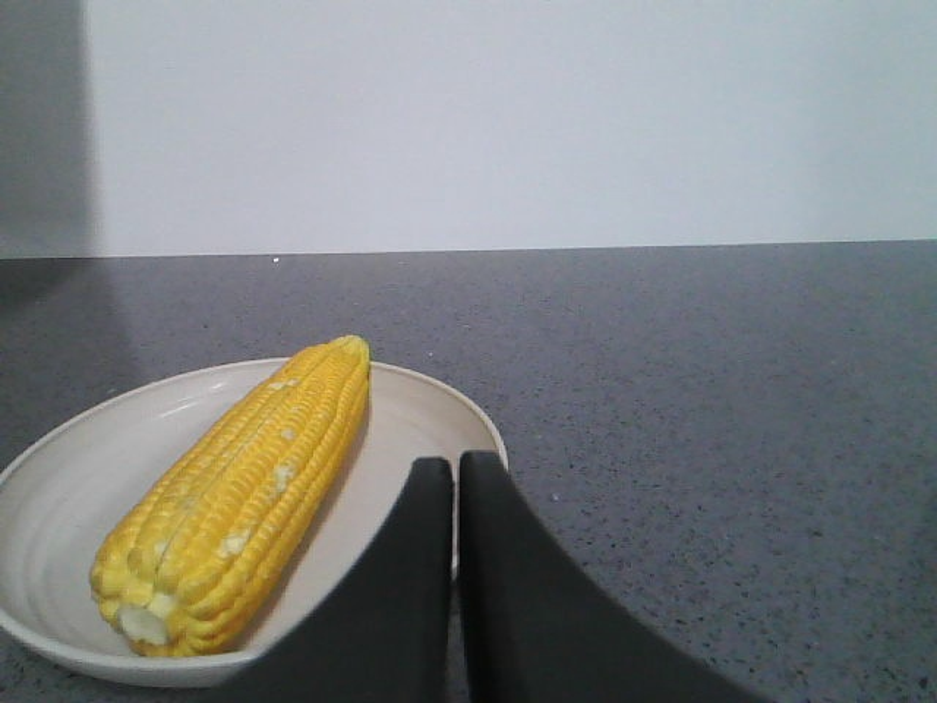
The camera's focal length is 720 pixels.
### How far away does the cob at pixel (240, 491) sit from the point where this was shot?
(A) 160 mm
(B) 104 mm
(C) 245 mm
(C)

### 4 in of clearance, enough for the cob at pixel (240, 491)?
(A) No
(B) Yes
(B)

